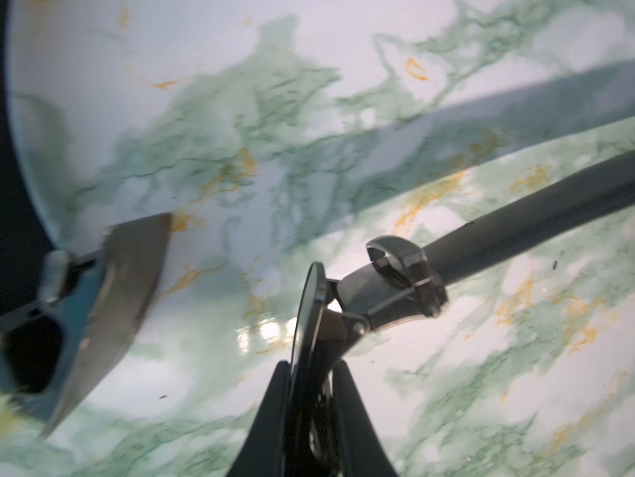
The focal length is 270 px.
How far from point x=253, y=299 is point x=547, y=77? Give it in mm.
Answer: 171 millimetres.
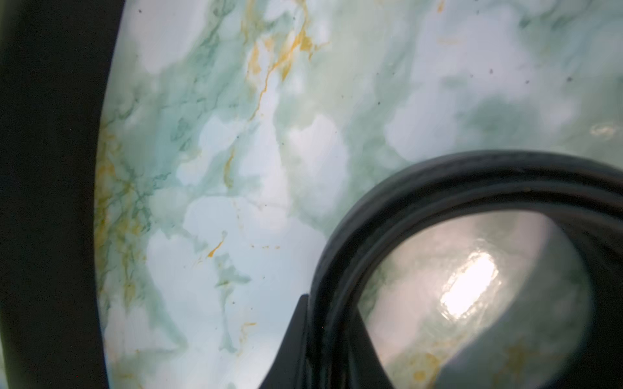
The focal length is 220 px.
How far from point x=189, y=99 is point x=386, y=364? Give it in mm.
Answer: 145 millimetres.
